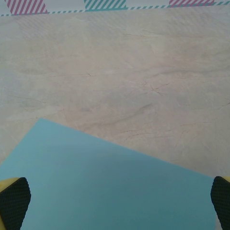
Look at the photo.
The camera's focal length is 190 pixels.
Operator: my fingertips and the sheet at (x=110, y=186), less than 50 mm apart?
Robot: no
